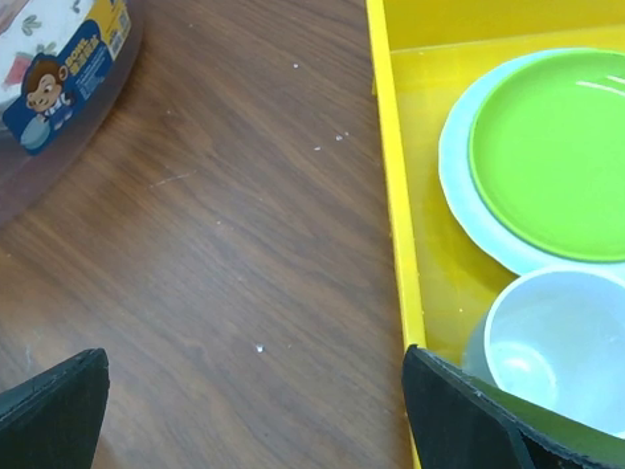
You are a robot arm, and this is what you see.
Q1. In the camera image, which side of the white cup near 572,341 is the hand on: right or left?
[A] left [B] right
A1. A

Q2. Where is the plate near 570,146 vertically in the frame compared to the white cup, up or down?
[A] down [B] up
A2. B

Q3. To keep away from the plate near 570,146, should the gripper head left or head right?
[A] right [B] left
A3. B

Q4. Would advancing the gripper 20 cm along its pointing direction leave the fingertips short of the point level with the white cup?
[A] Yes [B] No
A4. B

